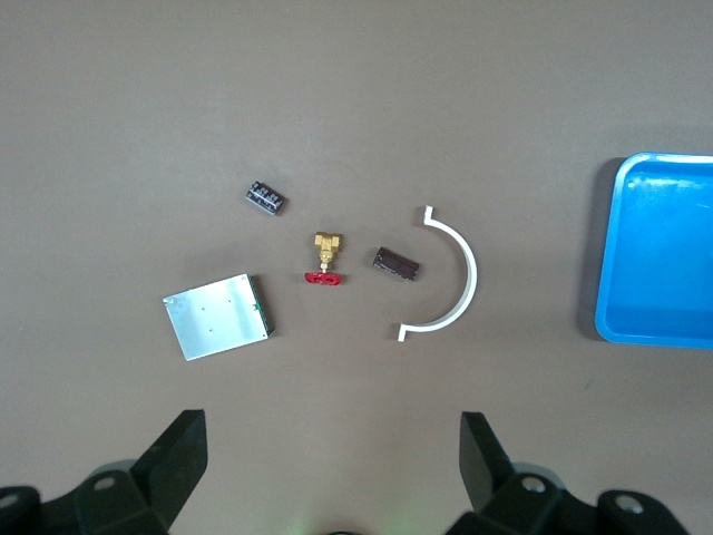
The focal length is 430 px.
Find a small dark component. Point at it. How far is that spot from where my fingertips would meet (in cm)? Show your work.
Where the fingertips would meet: at (332, 435), depth ≈ 16.4 cm
Small dark component: at (387, 261), depth ≈ 61.2 cm
Ahead = object depth − fingertip depth = 61.2 − 16.4 = 44.8 cm
Right of the fingertips ≈ 4.9 cm
Down from the fingertips ≈ -7.7 cm
Total distance = √(ahead² + right² + down²) = √(44.8² + 4.9² + (-7.7)²) = 45.7 cm
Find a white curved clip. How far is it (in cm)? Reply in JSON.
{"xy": [429, 222], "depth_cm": 59.9}
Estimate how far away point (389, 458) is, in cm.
68.3
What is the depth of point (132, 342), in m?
0.668
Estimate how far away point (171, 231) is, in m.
0.639
